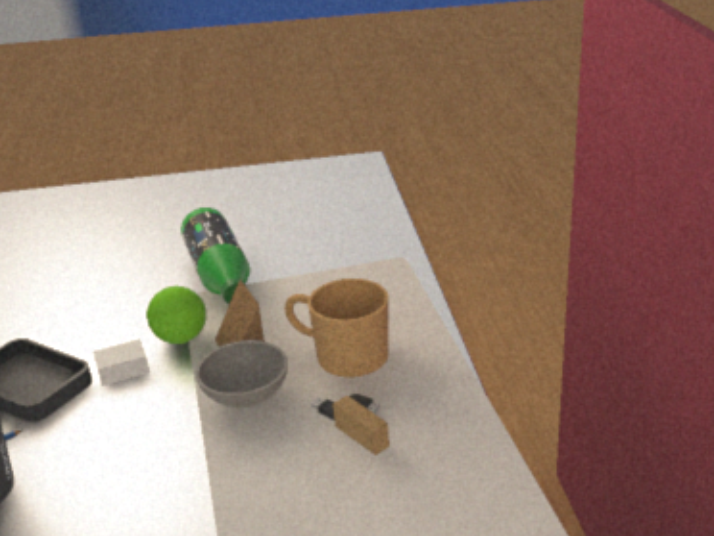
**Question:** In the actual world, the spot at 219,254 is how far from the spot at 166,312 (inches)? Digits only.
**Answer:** 5

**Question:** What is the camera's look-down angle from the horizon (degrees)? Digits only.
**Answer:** 30

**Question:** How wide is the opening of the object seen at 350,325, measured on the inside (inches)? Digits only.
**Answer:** 3

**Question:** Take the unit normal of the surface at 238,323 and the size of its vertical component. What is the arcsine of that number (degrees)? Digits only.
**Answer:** 30

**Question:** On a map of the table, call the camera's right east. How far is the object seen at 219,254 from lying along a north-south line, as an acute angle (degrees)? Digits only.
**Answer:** 17

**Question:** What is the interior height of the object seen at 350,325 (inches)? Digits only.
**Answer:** 3

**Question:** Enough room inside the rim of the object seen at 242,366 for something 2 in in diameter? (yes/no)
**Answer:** Yes

